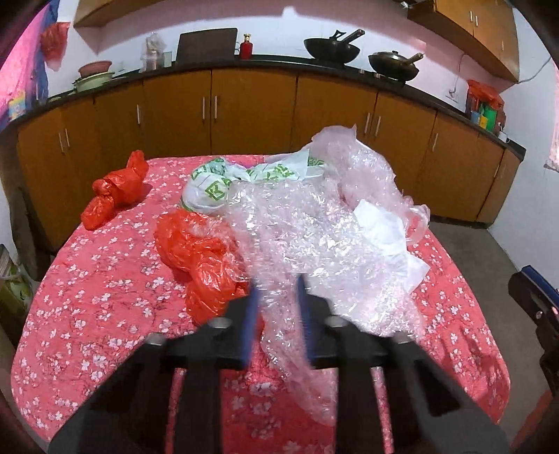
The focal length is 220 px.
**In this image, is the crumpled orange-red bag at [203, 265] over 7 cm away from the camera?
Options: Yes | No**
Yes

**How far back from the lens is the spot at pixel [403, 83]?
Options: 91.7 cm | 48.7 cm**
91.7 cm

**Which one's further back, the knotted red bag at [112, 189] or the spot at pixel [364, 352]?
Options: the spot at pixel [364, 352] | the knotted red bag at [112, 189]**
the knotted red bag at [112, 189]

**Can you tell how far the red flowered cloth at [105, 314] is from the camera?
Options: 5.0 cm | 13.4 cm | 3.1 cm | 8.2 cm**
13.4 cm

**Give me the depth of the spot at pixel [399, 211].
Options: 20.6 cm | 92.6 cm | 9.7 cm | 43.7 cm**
20.6 cm

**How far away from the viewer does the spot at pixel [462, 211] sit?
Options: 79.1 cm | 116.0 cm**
116.0 cm

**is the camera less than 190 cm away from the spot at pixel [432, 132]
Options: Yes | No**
Yes

